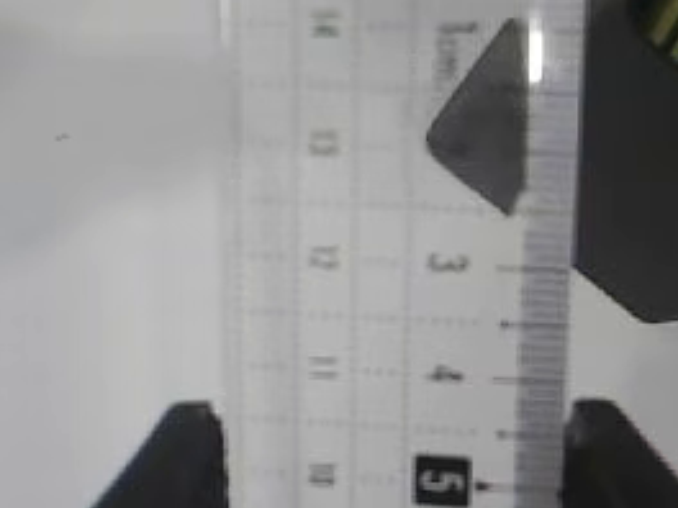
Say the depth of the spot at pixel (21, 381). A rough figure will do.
Around 27 cm.
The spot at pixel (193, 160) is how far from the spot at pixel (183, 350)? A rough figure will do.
That's roughly 4 cm.
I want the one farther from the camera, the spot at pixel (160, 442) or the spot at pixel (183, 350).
Looks like the spot at pixel (183, 350).
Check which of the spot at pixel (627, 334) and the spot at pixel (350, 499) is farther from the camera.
The spot at pixel (627, 334) is more distant.
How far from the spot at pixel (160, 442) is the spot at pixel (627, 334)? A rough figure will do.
Close to 21 cm.
